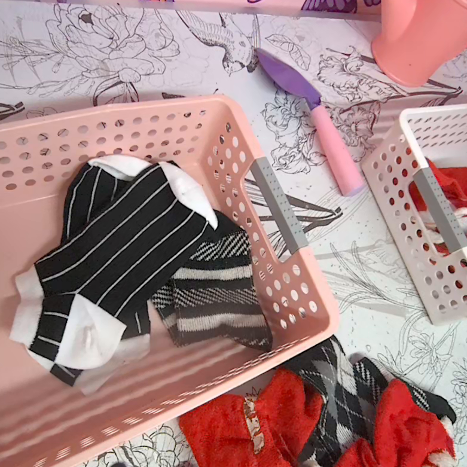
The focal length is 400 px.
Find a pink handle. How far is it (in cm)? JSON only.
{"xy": [347, 174], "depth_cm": 44.4}
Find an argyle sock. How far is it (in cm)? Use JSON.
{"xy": [207, 304], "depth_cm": 34.0}
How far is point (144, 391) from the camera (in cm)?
31.9
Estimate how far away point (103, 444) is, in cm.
22.6
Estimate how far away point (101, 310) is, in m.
0.32
